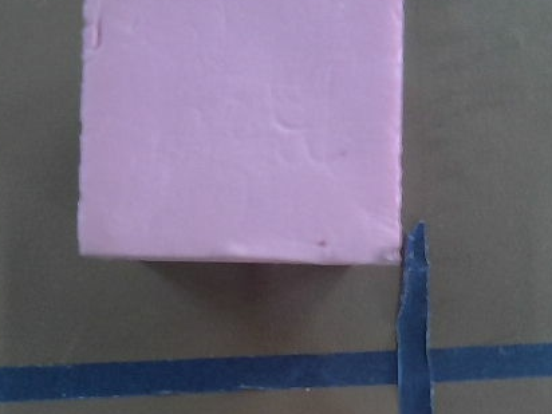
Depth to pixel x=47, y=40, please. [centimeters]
18.0 centimeters
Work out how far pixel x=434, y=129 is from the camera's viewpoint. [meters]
0.183 meters
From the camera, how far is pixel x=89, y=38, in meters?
0.121 meters
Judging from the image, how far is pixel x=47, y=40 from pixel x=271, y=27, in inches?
3.4 inches
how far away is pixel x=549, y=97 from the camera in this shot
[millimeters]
186 millimeters
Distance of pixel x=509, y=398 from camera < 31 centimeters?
yes
